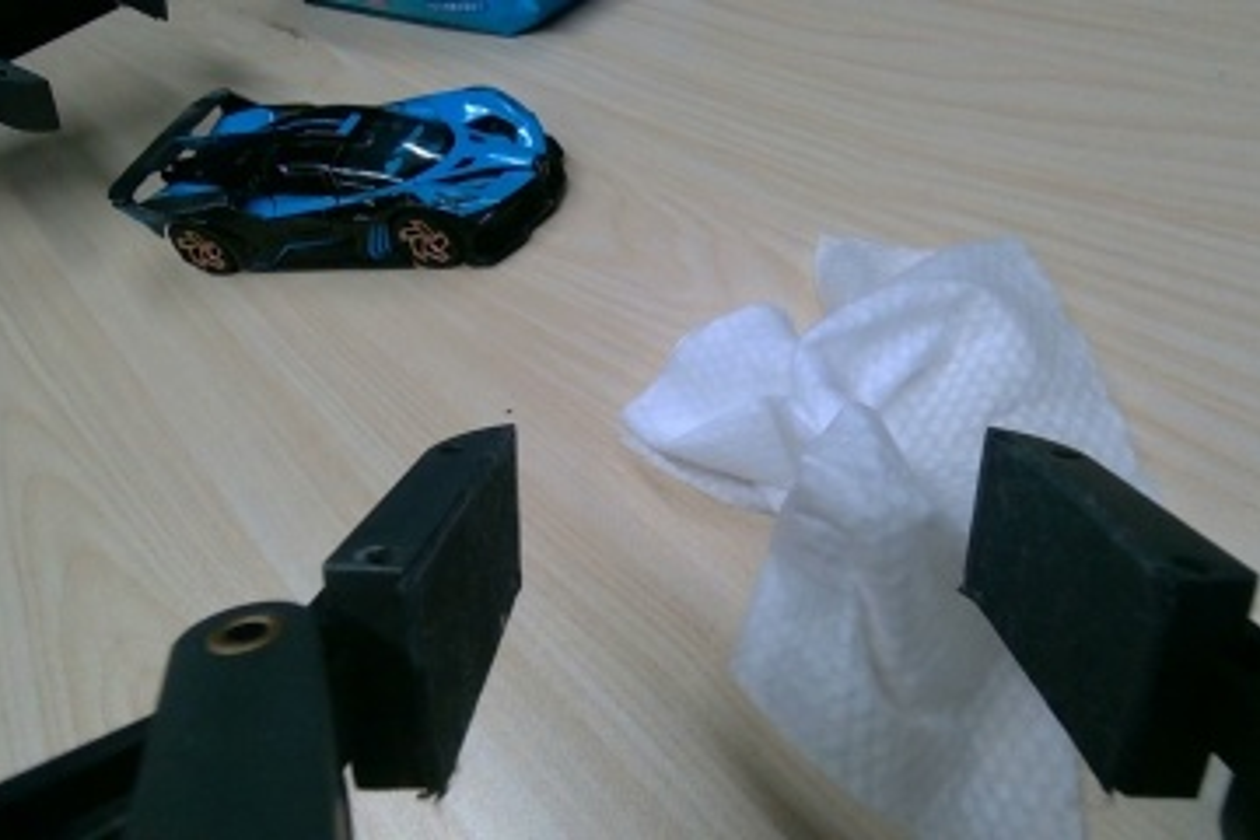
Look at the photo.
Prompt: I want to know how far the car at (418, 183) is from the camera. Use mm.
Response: 234

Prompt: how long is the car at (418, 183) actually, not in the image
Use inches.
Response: 6.0

